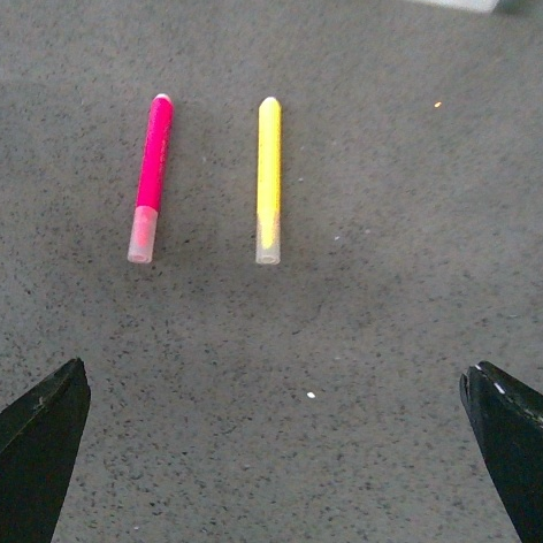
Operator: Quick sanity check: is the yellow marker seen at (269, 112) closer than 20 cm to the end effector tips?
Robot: No
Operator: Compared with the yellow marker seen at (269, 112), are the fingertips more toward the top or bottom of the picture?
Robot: Bottom
